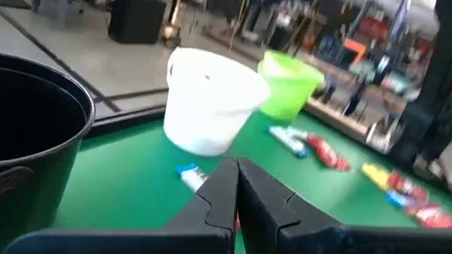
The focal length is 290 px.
jaw tips to the black bucket at <11, 111> forward along the tool axis ... 146 mm
jaw tips to the white bucket at <197, 127> forward along the tool axis ... 272 mm
the black bucket at <11, 111> lateral position vs fingertips ... 192 mm left
